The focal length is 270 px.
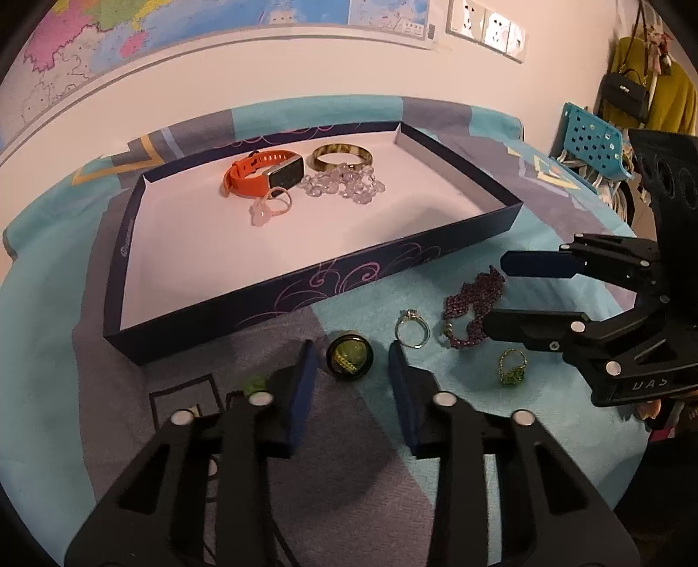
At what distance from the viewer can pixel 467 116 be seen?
0.407m

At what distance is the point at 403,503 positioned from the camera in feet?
0.274

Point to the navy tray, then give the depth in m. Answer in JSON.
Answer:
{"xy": [306, 288], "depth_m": 0.131}

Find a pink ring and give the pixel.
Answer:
(271, 205)

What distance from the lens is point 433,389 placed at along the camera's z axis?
84 millimetres

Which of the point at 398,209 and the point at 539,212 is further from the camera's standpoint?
the point at 539,212

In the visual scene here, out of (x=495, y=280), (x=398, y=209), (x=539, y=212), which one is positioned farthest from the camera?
(x=539, y=212)

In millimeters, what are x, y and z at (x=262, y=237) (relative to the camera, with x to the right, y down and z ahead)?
(-61, -30, 175)

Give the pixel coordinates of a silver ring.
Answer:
[412,329]

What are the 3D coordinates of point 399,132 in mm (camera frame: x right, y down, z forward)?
(59, -182, 289)

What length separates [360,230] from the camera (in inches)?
7.37

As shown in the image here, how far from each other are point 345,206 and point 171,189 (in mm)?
172

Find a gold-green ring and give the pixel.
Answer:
[513, 369]

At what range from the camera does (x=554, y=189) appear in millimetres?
289

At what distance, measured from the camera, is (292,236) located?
0.178 meters

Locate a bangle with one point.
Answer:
[343,155]

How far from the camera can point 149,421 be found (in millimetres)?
91

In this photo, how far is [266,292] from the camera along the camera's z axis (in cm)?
11.9

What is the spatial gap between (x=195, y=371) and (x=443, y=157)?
0.282m

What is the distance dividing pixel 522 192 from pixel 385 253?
0.244m

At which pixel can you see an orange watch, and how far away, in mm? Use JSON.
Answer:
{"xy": [262, 175], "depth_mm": 186}

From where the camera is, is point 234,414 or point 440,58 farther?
point 440,58

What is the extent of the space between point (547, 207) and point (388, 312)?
260mm
